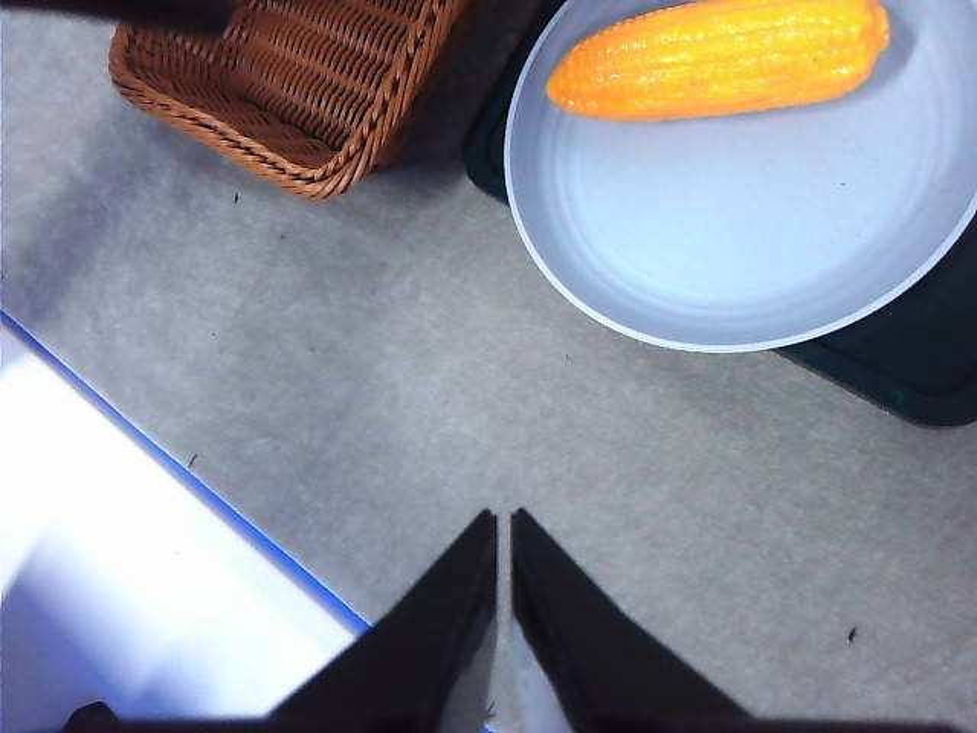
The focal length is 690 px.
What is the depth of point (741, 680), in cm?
28.7
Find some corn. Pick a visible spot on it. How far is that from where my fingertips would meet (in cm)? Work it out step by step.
Where the fingertips would meet: pixel (506, 529), depth ≈ 12.3 cm
Corn: pixel (707, 57), depth ≈ 28.5 cm
Forward = object depth - fingertip depth = 28.5 - 12.3 = 16.2 cm
Right of the fingertips ≈ 8.4 cm
Down from the fingertips ≈ -15.6 cm
Total distance = √(forward² + right² + down²) = √(16.2² + 8.4² + (-15.6)²) = 24.0 cm
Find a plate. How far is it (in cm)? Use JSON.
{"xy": [741, 232], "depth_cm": 30.7}
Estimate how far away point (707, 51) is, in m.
0.28
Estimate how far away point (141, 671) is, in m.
0.40
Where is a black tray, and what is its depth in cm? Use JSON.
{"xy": [907, 358], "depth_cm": 28.0}
